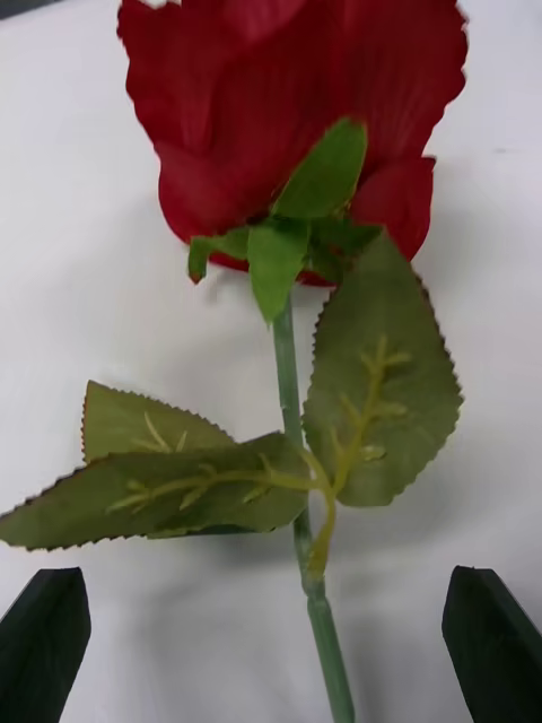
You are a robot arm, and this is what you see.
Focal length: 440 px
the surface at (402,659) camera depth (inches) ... 4.7
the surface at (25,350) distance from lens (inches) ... 6.1
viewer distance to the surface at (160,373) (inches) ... 5.9
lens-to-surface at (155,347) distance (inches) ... 6.0
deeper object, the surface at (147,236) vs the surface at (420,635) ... surface at (147,236)
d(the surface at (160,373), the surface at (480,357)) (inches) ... 4.1
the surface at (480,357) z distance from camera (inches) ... 5.6
